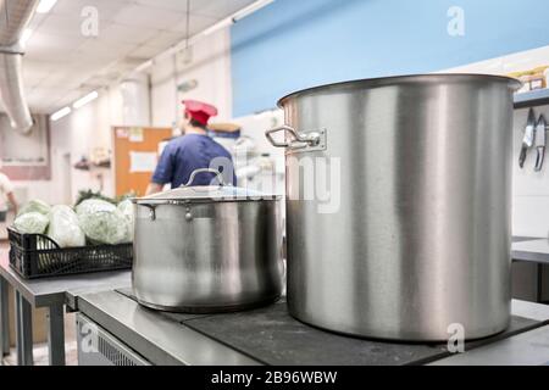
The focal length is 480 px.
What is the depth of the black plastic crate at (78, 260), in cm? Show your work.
Edges: (8, 253), (131, 267)
Actual span ≈ 38.9 cm
Span in pixels = √((131 − 8)² + (267 − 253)²) = 124 px
Depth = focal length × actual span / span in pixels = 480 × 38.9 / 124 = 150.6 cm
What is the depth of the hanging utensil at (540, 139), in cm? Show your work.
Edges: (543, 114), (539, 171)
Actual span ≈ 29.6 cm
Span in pixels = √((543 − 539)² + (171 − 114)²) = 57 px
Depth = focal length × actual span / span in pixels = 480 × 29.6 / 57 = 249.3 cm
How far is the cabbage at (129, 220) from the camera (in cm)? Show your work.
Edges: (124, 198), (131, 241)
Actual span ≈ 14.7 cm
Span in pixels = √((131 − 124)² + (241 − 198)²) = 44 px
Depth = focal length × actual span / span in pixels = 480 × 14.7 / 44 = 160.4 cm
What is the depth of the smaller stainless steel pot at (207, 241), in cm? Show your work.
Edges: (132, 250), (283, 250)
Actual span ≈ 28.7 cm
Span in pixels = 283 − 132 = 151 px
Depth = focal length × actual span / span in pixels = 480 × 28.7 / 151 = 91.2 cm
